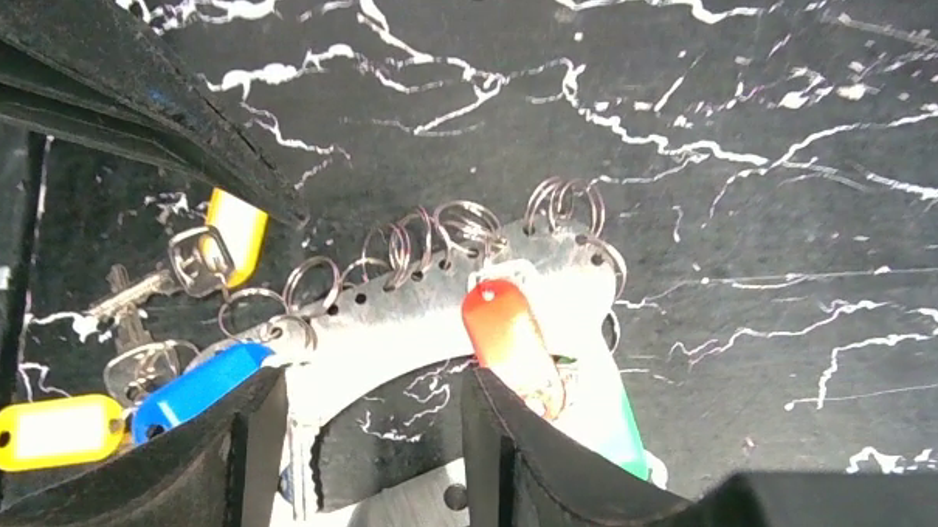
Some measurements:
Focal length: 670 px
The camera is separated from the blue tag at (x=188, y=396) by 20 cm.
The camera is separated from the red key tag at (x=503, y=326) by 21 cm.
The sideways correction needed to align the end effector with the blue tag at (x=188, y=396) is 6 cm left.
